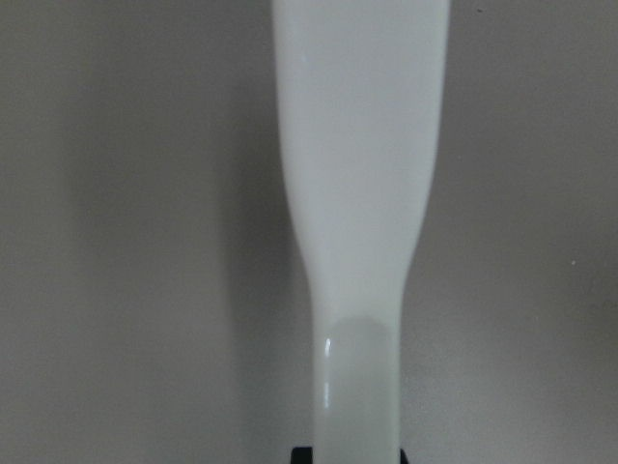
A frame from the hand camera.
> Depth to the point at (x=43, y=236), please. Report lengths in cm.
34.3 centimetres
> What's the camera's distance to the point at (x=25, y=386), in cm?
37.3 centimetres
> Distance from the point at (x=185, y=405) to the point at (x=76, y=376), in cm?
9.3 centimetres
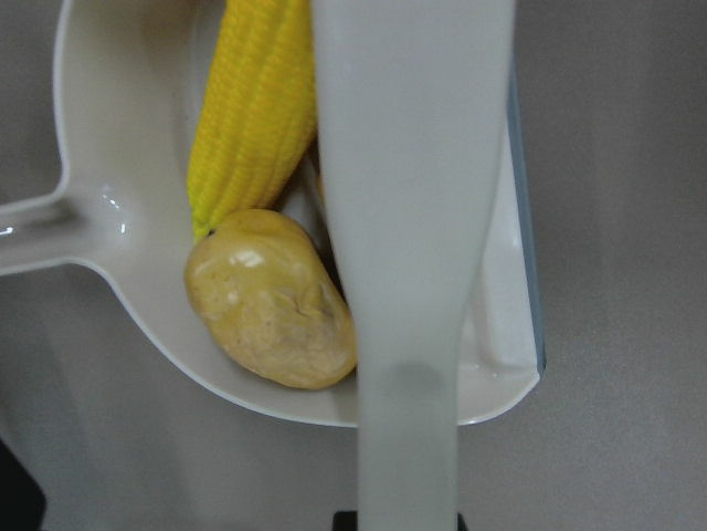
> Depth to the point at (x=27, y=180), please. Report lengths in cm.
28.6 centimetres
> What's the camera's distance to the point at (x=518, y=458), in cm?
29.4 centimetres
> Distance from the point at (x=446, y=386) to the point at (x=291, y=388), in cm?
12.3 centimetres
